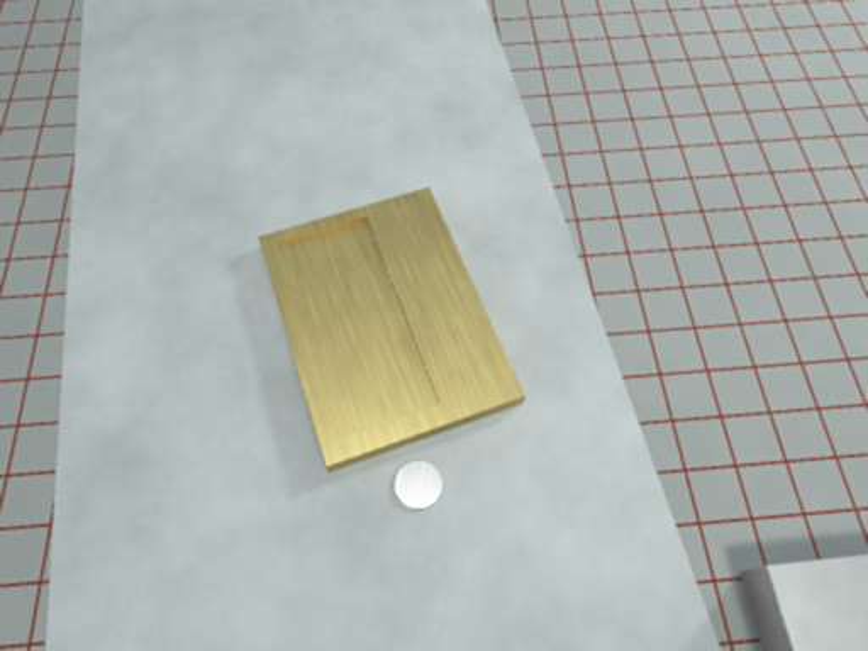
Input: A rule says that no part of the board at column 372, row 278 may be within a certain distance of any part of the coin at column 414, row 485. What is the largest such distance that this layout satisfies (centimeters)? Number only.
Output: 0.9
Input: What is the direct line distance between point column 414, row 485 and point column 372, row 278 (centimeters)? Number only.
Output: 11.0
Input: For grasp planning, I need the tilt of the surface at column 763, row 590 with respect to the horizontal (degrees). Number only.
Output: 90
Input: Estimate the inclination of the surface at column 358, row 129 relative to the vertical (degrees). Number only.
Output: 90
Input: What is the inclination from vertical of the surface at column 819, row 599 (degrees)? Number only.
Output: 90
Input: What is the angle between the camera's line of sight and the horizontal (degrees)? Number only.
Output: 63
